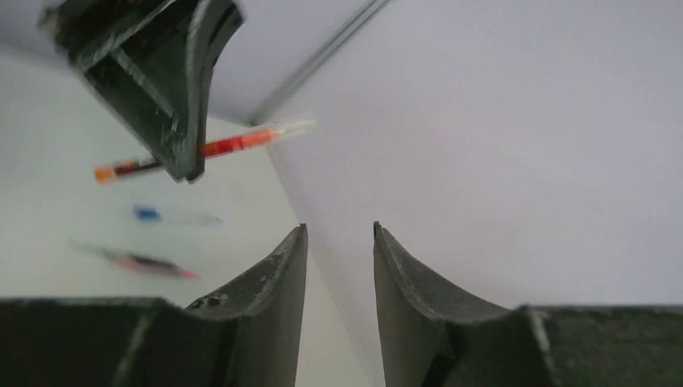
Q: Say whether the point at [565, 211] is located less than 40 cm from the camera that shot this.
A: No
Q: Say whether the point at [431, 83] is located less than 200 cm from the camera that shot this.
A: Yes
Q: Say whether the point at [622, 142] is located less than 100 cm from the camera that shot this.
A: Yes
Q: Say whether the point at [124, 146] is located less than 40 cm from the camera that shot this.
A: No
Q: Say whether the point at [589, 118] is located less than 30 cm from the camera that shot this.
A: No
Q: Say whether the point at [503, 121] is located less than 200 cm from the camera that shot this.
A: Yes
